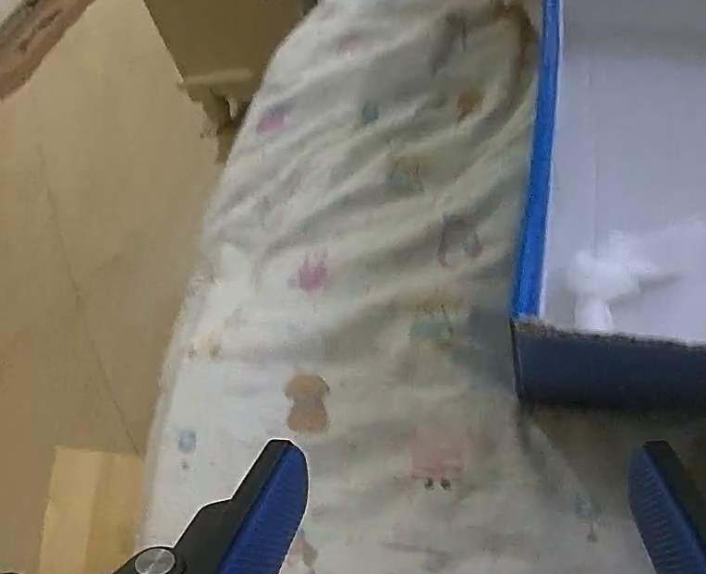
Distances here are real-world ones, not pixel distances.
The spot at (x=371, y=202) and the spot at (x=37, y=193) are 127 cm apart.
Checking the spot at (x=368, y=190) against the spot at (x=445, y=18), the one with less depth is the spot at (x=368, y=190).
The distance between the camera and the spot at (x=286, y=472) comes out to 11 cm.
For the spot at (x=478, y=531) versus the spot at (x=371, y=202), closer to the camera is the spot at (x=478, y=531).
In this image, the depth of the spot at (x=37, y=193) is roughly 125 cm.
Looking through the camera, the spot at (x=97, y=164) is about 123 cm away.
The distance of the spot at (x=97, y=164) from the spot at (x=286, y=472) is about 131 cm.
